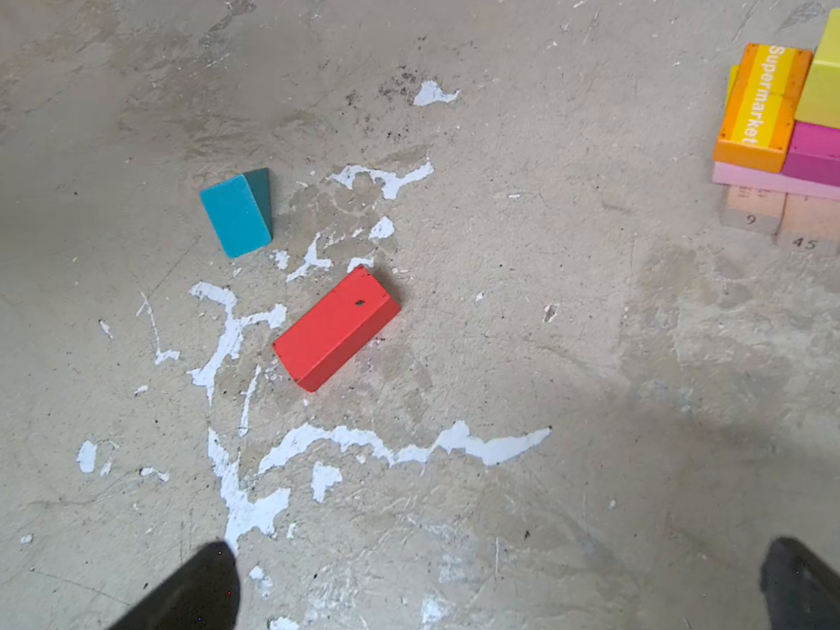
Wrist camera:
<question>With 12 o'clock as straight ahead, which is closer to the direction of the wedge for a viewer at the camera looking where it looks: 3 o'clock or 9 o'clock?</question>
<answer>9 o'clock</answer>
<question>Between the wedge and the image centre, which has the larger pixel x-coordinate, the centre or the object?</question>
<answer>the centre</answer>
